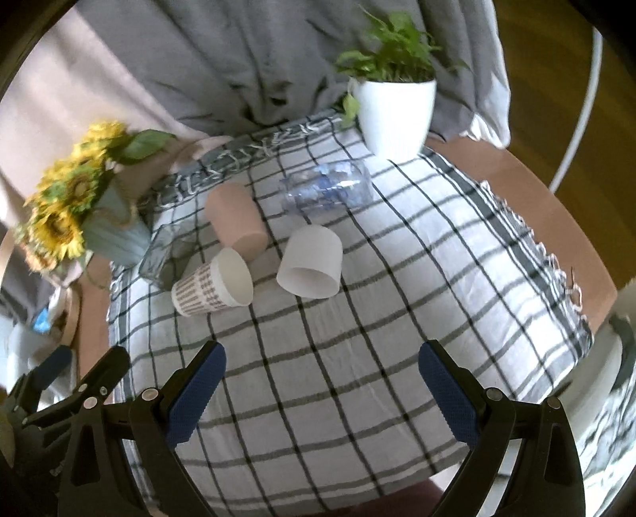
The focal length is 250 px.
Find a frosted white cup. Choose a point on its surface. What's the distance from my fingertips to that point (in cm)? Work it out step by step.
Where the fingertips would meet: pixel (323, 340), depth ≈ 12.9 cm
Frosted white cup: pixel (310, 270), depth ≈ 23.5 cm
Ahead = object depth − fingertip depth = 23.5 − 12.9 = 10.6 cm
Right of the fingertips ≈ -1.2 cm
Down from the fingertips ≈ -4.0 cm
Straight-line distance = √(ahead² + right² + down²) = √(10.6² + (-1.2)² + (-4.0)²) = 11.4 cm
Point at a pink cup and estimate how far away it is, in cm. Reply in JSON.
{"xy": [233, 214], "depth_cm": 29.9}
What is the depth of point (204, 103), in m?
0.340
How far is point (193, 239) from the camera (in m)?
0.377
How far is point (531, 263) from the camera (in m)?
0.249
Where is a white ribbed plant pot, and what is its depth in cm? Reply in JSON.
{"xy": [396, 112], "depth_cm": 29.2}
